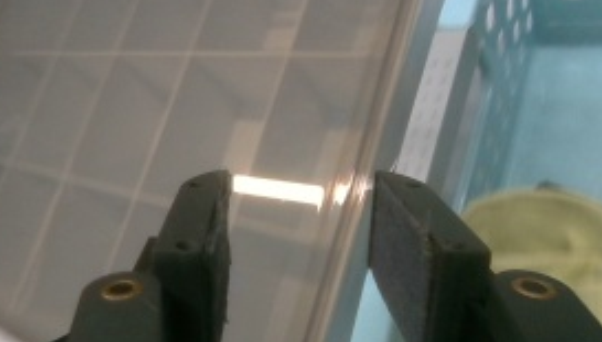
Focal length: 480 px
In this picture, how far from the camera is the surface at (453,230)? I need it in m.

0.078 m.

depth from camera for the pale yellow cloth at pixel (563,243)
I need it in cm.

16.0 cm.

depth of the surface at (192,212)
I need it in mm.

83 mm.

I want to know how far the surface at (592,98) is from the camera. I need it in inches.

8.3 in.

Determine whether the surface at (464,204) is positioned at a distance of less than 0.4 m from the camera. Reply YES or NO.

YES.

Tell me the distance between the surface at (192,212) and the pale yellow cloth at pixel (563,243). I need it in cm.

12.9 cm.

